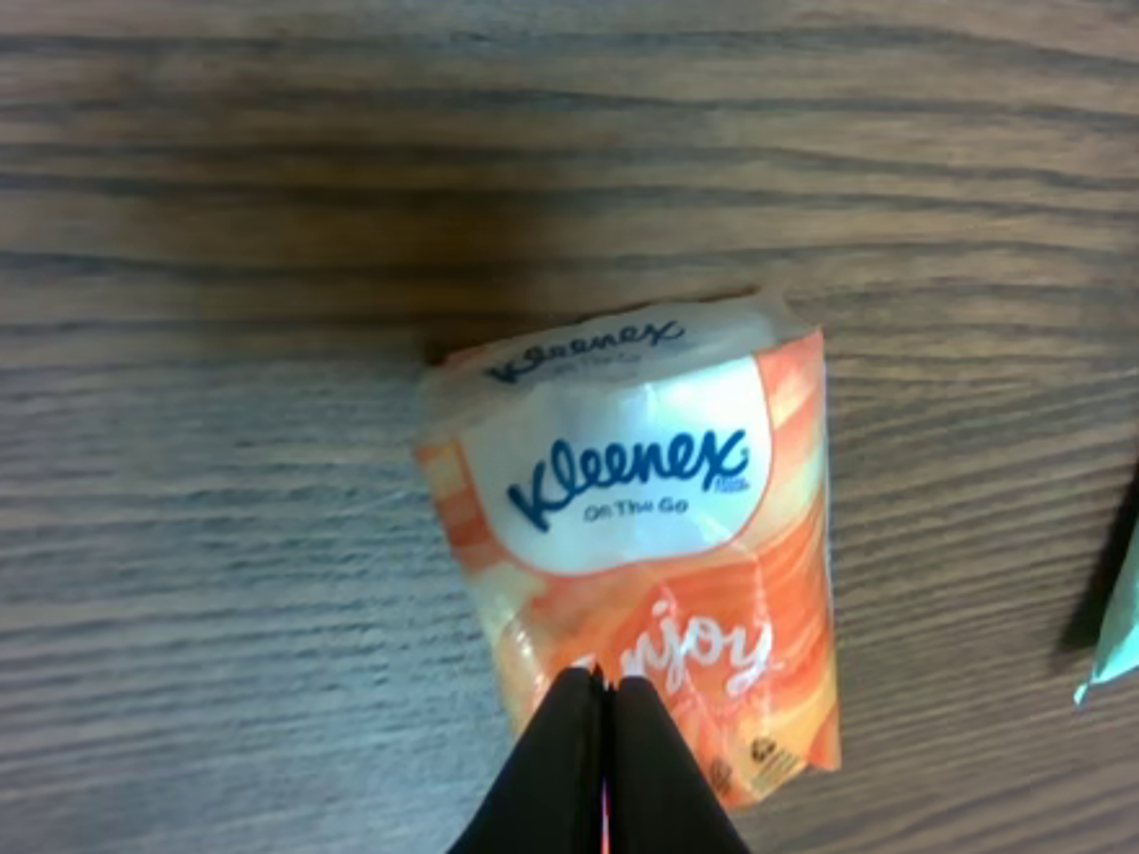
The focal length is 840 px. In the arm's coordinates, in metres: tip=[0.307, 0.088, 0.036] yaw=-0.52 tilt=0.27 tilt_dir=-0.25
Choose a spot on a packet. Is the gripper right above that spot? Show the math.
Packet: pixel (625, 448)
Spot straight below the gripper: (542, 541)
Error right in the picture ≈ 0.005 m
Error up in the picture ≈ 0.028 m
Picture right, in the arm's axes = (cos(yaw), sin(yaw)) = (cos(-0.52), sin(-0.52)) = (0.868, -0.497)
Picture up, in the arm's axes = (-sin(yaw), cos(yaw)) = (0.497, 0.868)
Move = error right × picture right + error up × picture up = 0.005 × (0.868, -0.497) + 0.028 × (0.497, 0.868) = (0.018, 0.022) m
Goal = tip + move = (0.307, 0.088) + (0.018, 0.022) = (0.325, 0.110) m
Length of the move = √(0.018² + 0.022²) = 0.028 m
Lined up (within 0.02 m)? 0.028 ≥ 0.02, so no
